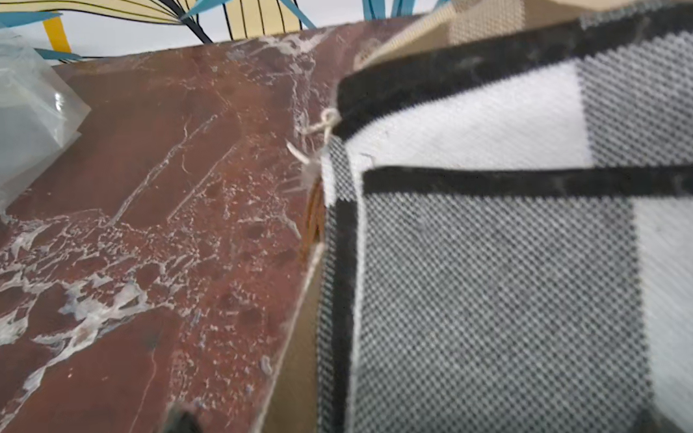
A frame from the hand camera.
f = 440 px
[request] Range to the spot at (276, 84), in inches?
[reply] 14.5 inches.
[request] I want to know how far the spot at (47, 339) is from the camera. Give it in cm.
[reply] That's 27.2 centimeters.
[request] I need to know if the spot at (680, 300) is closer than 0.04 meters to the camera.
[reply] no
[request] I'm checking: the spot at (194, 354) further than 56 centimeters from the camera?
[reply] no
